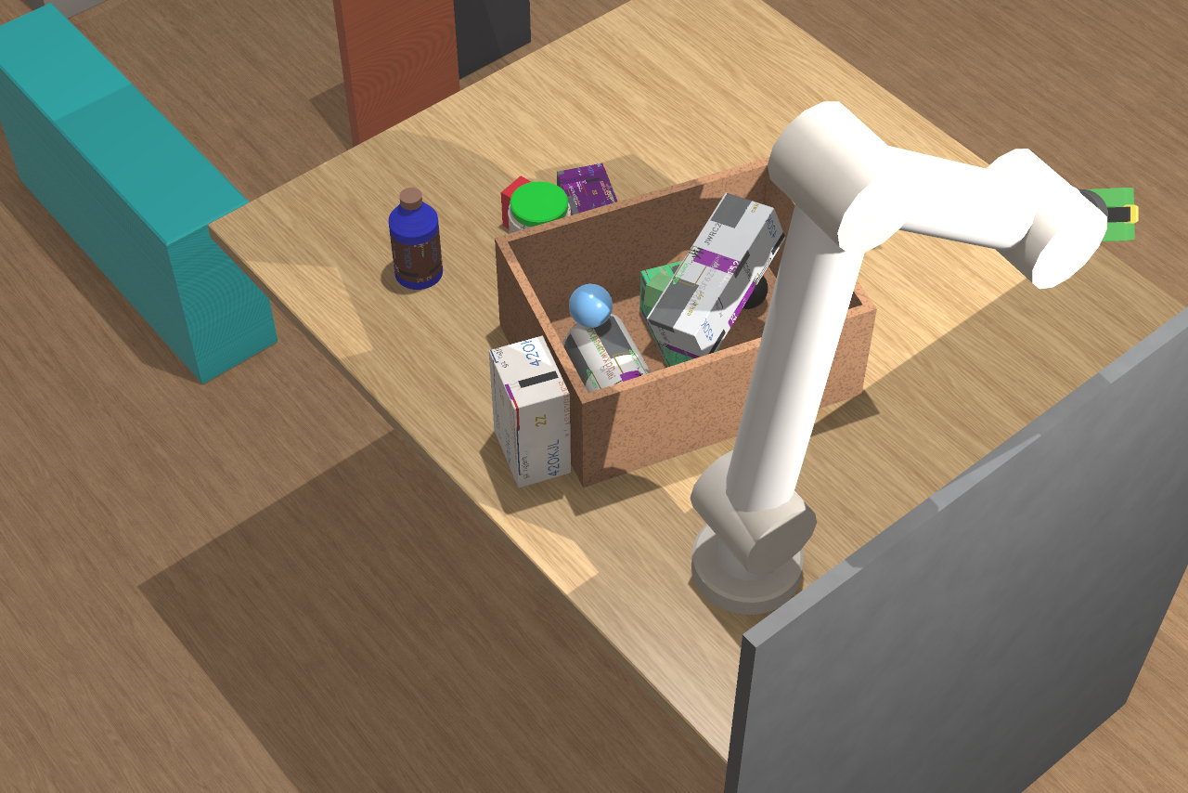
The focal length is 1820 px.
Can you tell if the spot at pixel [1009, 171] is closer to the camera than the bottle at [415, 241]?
yes
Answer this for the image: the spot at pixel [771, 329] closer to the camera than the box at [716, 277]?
yes
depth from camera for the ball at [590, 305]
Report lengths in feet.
around 7.7 ft
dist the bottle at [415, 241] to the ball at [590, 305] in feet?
around 0.9 ft
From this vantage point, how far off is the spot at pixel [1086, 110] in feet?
around 13.5 ft
